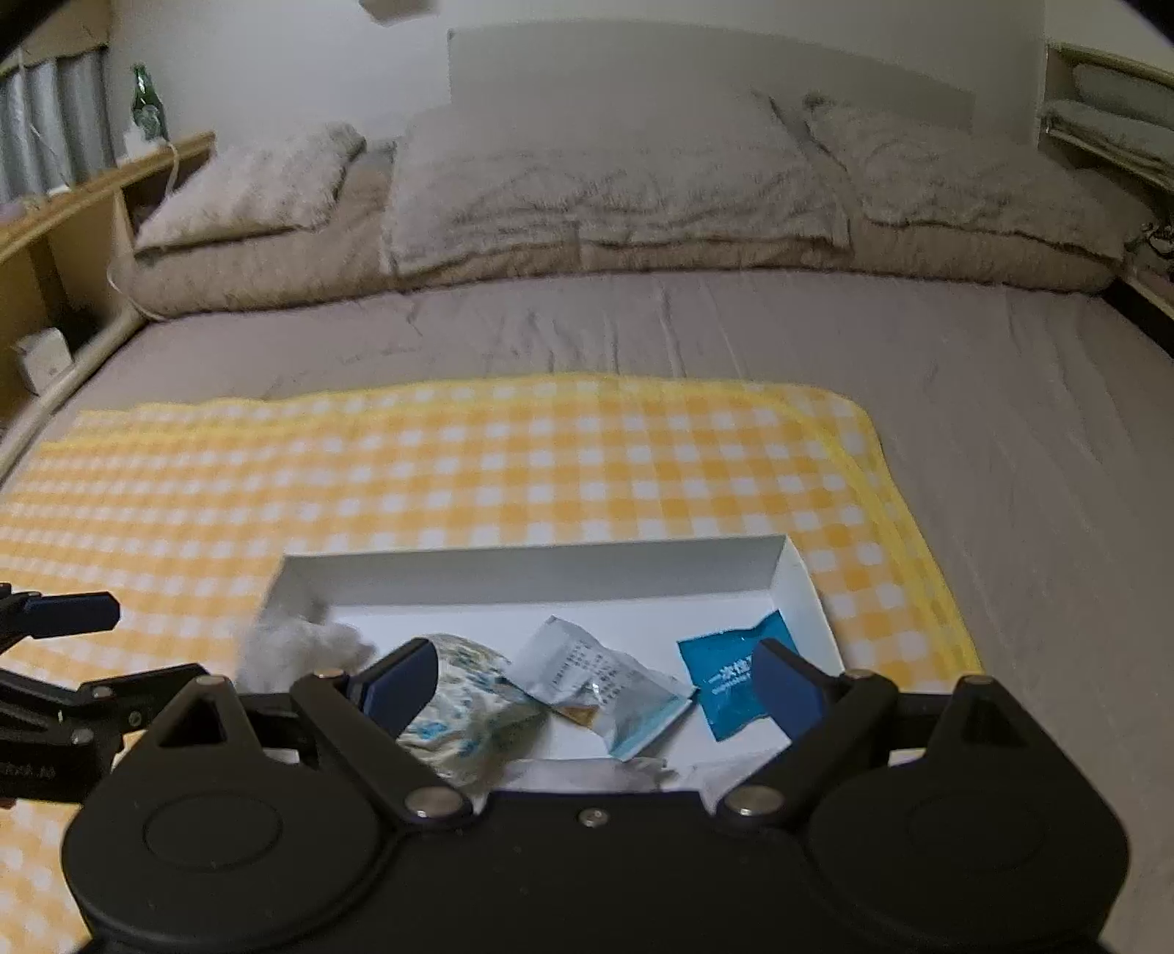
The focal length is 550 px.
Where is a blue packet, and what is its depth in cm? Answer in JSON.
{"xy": [734, 679], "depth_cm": 28.0}
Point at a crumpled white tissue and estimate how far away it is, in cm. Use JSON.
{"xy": [294, 646], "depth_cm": 25.5}
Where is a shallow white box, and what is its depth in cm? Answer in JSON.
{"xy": [529, 580], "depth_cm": 32.9}
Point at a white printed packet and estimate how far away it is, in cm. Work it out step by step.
Location: (595, 676)
Edge pixels: (571, 721), (622, 652)
Span in the image = sqrt((622 - 571)**2 + (721 - 652)**2) = 86 px
Physical span ~ 4.6 cm
Depth = focal length * physical span / span in the image = 550 * 4.6 / 86 = 29.4 cm
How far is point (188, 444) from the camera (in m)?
0.47
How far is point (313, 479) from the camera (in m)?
0.43
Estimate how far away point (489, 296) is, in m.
0.69
